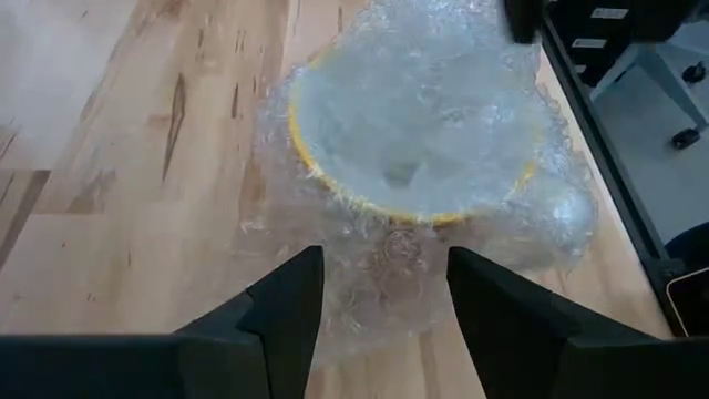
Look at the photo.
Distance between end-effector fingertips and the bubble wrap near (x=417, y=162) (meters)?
~0.035m

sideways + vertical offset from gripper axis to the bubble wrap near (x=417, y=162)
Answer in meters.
0.009m to the right and 0.029m up

